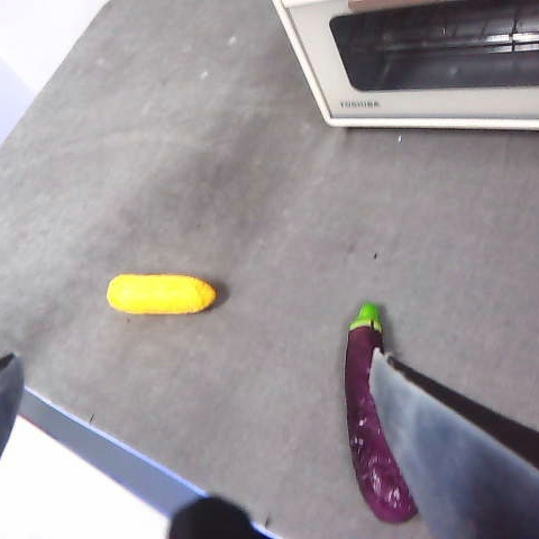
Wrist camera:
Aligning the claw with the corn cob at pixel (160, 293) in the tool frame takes 5 cm left and 14 cm down.
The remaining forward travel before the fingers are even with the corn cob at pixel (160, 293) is 37 cm.
